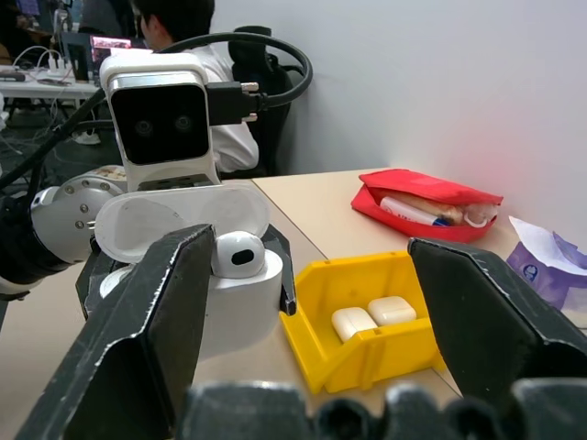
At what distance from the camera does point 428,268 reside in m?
0.092

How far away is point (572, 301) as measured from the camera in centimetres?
45.2

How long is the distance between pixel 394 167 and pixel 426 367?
603 mm

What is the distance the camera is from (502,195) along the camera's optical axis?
678 millimetres

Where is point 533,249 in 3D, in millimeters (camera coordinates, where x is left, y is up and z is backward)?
(-329, -41, -484)

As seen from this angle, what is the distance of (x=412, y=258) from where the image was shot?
101mm

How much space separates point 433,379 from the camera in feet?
1.147

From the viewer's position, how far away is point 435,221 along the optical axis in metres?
0.596

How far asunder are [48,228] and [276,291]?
0.198 meters

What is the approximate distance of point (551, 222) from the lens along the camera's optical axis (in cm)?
60.7

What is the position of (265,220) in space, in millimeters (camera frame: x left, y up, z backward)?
(9, 0, -131)

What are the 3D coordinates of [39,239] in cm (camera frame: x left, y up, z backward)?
(17.2, -1.4, -24.6)

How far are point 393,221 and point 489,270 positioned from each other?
57.8cm

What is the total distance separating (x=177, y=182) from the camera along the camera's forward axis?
0.184 meters

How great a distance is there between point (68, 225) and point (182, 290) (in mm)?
215

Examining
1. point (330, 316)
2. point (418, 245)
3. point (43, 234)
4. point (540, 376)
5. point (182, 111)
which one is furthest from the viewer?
point (330, 316)

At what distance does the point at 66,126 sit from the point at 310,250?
0.398 m

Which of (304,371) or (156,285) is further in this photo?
(304,371)

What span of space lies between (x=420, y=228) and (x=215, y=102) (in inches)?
19.81

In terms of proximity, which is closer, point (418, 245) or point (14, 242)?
point (418, 245)

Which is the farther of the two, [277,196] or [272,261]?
[277,196]

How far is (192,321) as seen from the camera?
76 mm

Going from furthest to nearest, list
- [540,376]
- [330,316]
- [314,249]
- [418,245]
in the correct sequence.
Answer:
[314,249] > [330,316] > [418,245] > [540,376]
